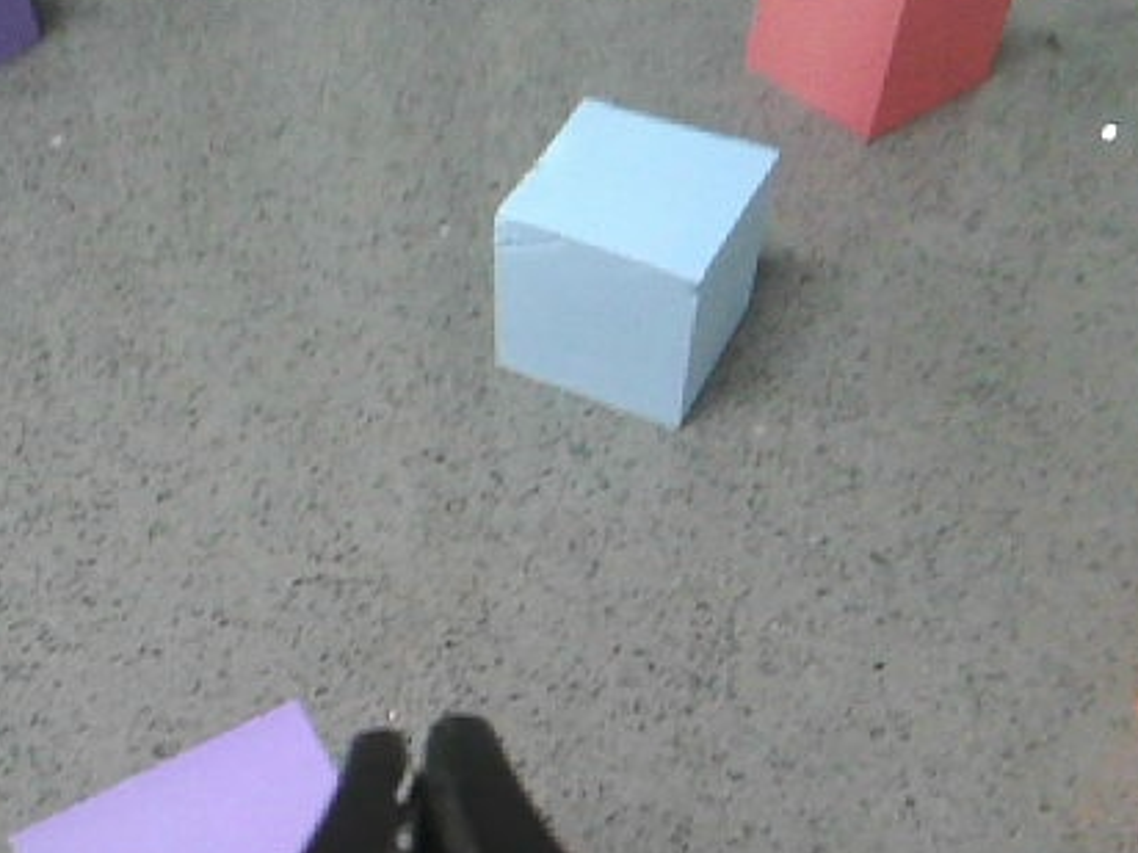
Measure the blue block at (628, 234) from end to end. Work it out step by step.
Actual size ≈ 8.1 cm
Endpoints: (586, 395), (659, 120)
Apparent size = √((659 - 586)² + (395 - 120)²) = 285 px
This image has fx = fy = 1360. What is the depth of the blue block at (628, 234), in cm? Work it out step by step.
Depth = focal length · actual size / apparent size = 1360 · 8.1 / 285 = 38.7 cm
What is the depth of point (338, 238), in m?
0.456
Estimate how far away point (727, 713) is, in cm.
33.7
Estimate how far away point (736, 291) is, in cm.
40.0
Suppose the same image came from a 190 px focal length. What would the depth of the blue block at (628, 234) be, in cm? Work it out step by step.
Depth = focal length · actual size / apparent size = 190 · 8.1 / 285 = 5.4 cm
